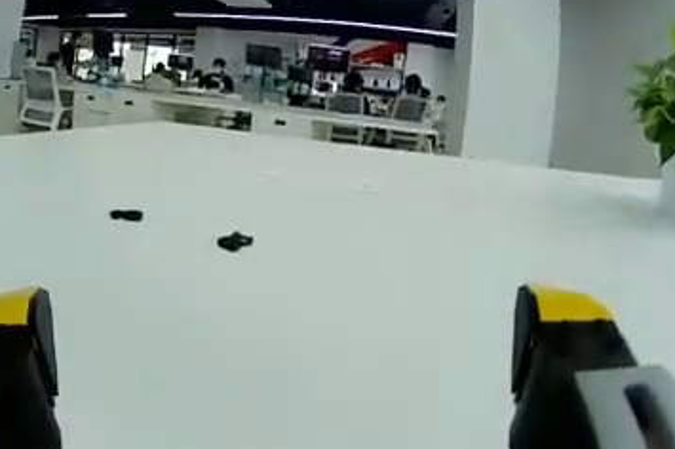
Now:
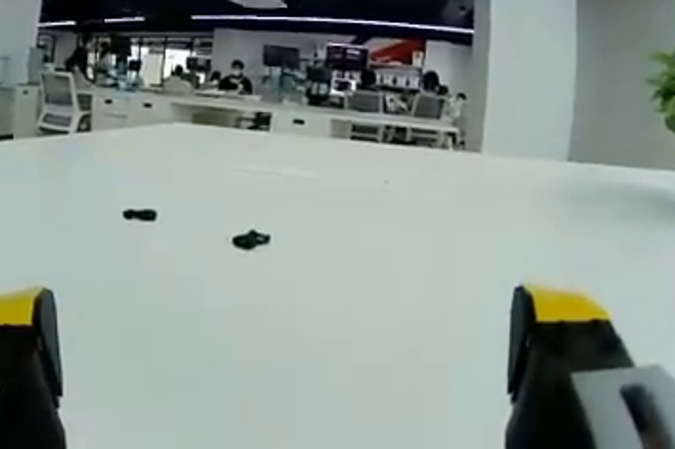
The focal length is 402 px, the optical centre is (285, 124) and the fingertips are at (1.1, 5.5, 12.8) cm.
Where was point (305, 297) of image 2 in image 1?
[292, 298]
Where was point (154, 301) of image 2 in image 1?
[145, 301]
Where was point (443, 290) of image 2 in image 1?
[428, 293]
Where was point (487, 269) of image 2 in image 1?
[470, 274]
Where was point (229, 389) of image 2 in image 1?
[221, 385]
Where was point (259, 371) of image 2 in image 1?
[250, 369]
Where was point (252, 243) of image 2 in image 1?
[237, 245]
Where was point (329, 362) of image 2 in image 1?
[318, 361]
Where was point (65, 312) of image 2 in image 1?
[59, 313]
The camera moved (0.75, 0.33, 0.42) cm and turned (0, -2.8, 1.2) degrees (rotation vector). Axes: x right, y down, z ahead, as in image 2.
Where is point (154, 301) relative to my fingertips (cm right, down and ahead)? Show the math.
Match in image 1: (145, 301)
Lens distortion: too large to triangulate
Depth ≈ 22.5 cm
Right of the camera ≈ -8.2 cm
Down from the camera ≈ 11.1 cm
Offset = (right, down, depth) - fingertips = (-8.2, 11.1, 22.5) - (1.1, 5.5, 12.8) = (-9.3, 5.6, 9.7) cm
Between the fingers? no
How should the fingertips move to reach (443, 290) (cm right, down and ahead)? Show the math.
Match in image 1: (428, 293)
Lens distortion: too large to triangulate
Depth ≈ 26.9 cm
Right of the camera ≈ 12.0 cm
Down from the camera ≈ 12.5 cm
Offset = (right, down, depth) - fingertips = (12.0, 12.5, 26.9) - (1.1, 5.5, 12.8) = (10.9, 7.0, 14.1) cm
Between the fingers? no
